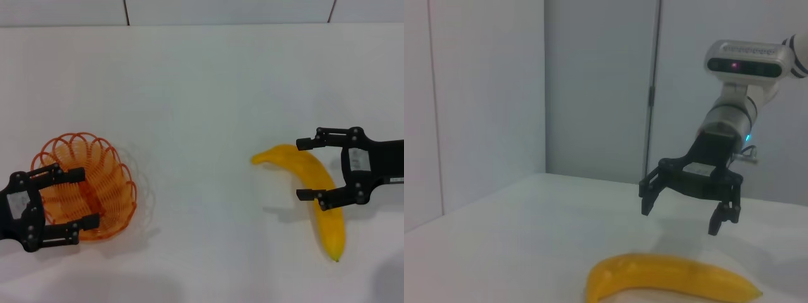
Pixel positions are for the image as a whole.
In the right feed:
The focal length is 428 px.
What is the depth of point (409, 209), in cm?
65.9
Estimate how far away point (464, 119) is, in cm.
75.0
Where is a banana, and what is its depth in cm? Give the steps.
Pixel: (666, 278)
Edges: (586, 285), (739, 275)
Size in the image = √((739 - 586)² + (285 - 275)²) = 153 px
Actual size ≈ 17.7 cm
Distance from the camera = focal length × actual size / size in the image = 428 × 17.7 / 153 = 49.5 cm
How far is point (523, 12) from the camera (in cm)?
87.6
